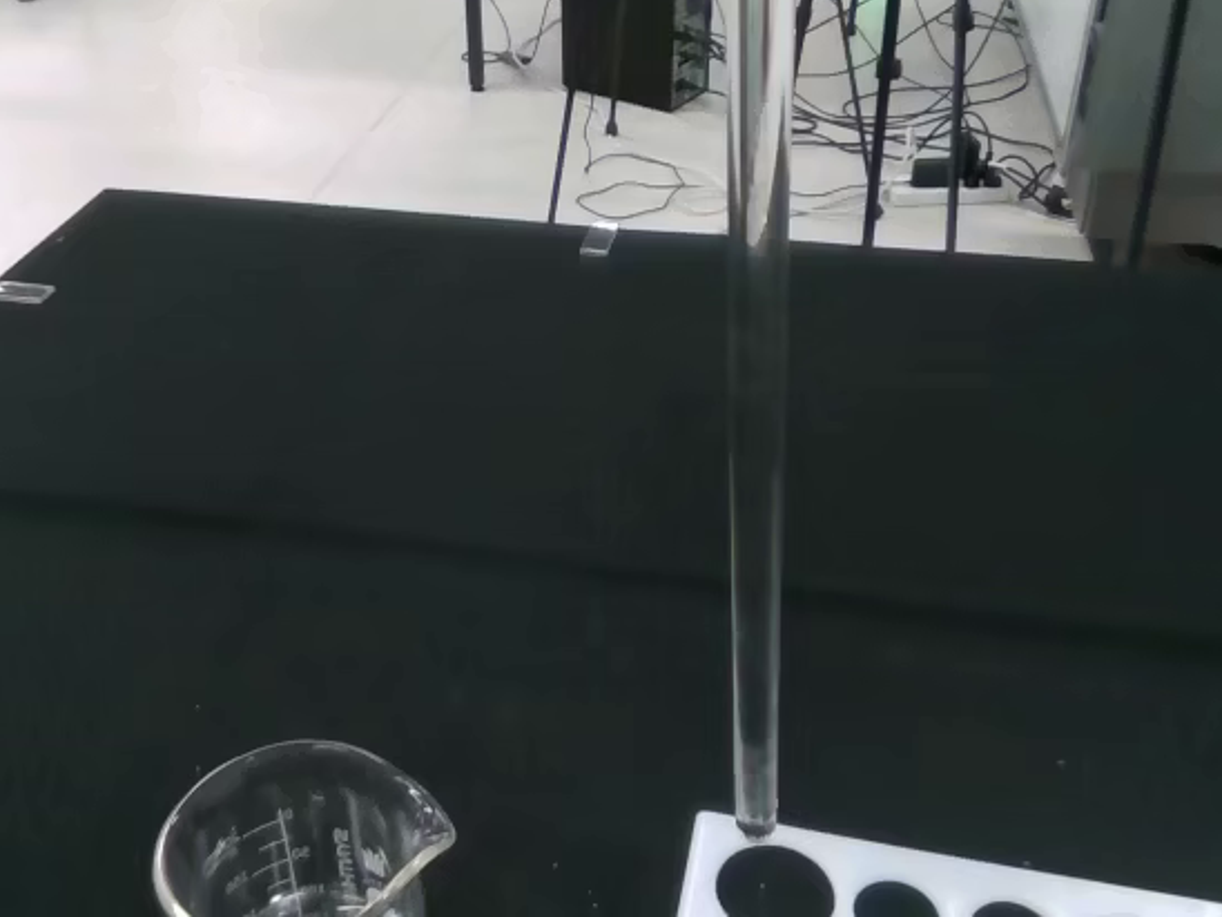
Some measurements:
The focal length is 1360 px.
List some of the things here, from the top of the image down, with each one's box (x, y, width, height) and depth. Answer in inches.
black power adapter: [910, 129, 91, 61], 111.2 in
glass beaker: [152, 741, 303, 176], 15.4 in

